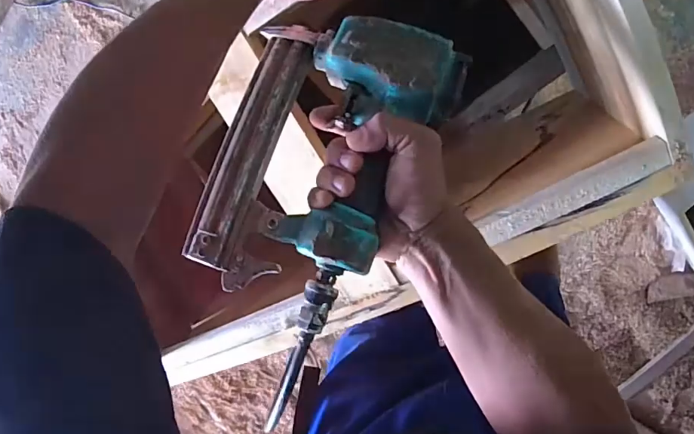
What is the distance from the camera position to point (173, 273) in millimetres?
662

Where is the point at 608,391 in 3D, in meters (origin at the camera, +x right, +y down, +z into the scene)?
(0.186, 0.124, 0.275)

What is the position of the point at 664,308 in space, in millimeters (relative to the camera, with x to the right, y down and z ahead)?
(960, 273, 1140)

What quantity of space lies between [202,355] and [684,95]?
1209mm

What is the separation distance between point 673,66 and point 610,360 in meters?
0.914

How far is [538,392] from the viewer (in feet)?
0.958

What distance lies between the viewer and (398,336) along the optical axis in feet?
1.989

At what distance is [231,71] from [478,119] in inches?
17.97

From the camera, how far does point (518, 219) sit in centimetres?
40.1

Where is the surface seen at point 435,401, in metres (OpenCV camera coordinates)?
(0.105, 0.220, 0.515)

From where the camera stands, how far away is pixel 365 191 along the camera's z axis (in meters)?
0.338

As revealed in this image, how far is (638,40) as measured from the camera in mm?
304

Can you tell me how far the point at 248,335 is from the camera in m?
0.529

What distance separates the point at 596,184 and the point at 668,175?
0.074 meters

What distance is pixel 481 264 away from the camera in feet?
1.065

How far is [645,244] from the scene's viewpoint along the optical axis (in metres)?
1.081
